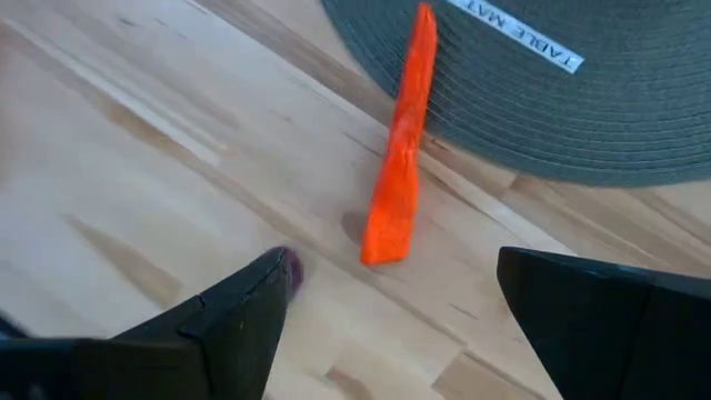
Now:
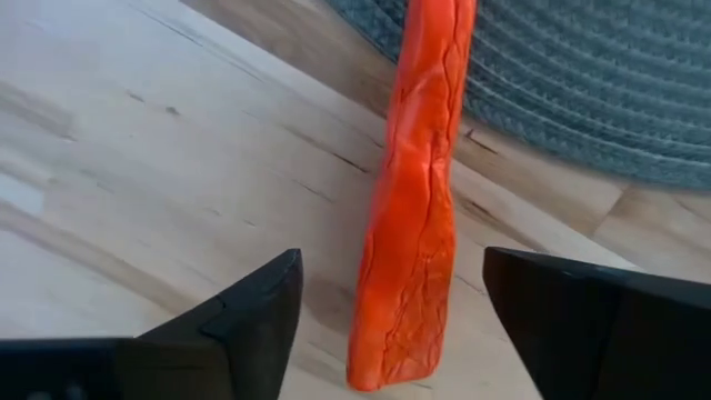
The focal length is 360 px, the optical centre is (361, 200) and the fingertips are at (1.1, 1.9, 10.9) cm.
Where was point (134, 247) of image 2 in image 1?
[261, 189]
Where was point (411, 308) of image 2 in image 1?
[394, 220]
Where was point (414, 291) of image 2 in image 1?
[395, 211]
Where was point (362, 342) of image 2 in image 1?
[369, 236]
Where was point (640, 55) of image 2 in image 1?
[520, 105]
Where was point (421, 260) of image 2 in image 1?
[400, 195]
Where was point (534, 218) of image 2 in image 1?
[469, 187]
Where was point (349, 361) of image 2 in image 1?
[362, 247]
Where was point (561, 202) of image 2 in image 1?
[483, 180]
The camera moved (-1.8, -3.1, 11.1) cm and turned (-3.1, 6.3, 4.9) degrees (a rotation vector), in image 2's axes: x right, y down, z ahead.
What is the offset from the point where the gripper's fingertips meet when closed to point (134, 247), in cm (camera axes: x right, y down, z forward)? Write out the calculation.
In image 1: (261, 189)
Lens distortion: small
Corrected for the turn = (261, 189) rotated by (3.1, -6.3, -4.9) degrees = (215, 179)
Parallax in x = 215 − 134 = 81 px
Pixels from centre = 215 − 361 = -146 px
Depth = (focal length × move right − pixels from centre × move ahead) ÷ parallax = (360 × (-1.8) − (-146) × 11.1) ÷ 81 = (-648 − (-1620.6)) ÷ 81 = 972.6 ÷ 81 = 12.0 cm
Right of the camera = (x − centre x) × depth ÷ focal length = (134 − 361) × 12.0 ÷ 360 = -7.6 cm
Down from the camera = (y − centre y) × depth ÷ focal length = (247 − 200) × 12.0 ÷ 360 = 1.6 cm
From the fingertips = (right, down, depth) − fingertips = (-7.6, 1.6, 12.0) − (1.1, 1.9, 10.9) = (-8.7, -0.3, 1.1) cm
If I closed now, would that point be between the fingertips? no
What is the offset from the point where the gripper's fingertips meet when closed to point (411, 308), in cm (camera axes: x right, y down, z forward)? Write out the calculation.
In image 1: (394, 220)
Lens distortion: small
Corrected for the turn = (394, 220) rotated by (3.1, -6.3, -4.9) degrees = (355, 199)
Parallax in y = 199 − 308 = -109 px
Pixels from centre = 199 − 200 = -1 px
Depth = (focal length × move down − pixels from centre × move ahead) ÷ parallax = (360 × (-3.1) − (-1) × 11.1) ÷ (-109) = (-1116 − (-11.1)) ÷ (-109) = -1104.9 ÷ (-109) = 10.1 cm
Right of the camera = (x − centre x) × depth ÷ focal length = (411 − 361) × 10.1 ÷ 360 = 1.4 cm
Down from the camera = (y − centre y) × depth ÷ focal length = (308 − 200) × 10.1 ÷ 360 = 3.0 cm
From the fingertips = (right, down, depth) − fingertips = (1.4, 3.0, 10.1) − (1.1, 1.9, 10.9) = (0.3, 1.1, -0.8) cm
If I closed now, would that point be between the fingertips? yes
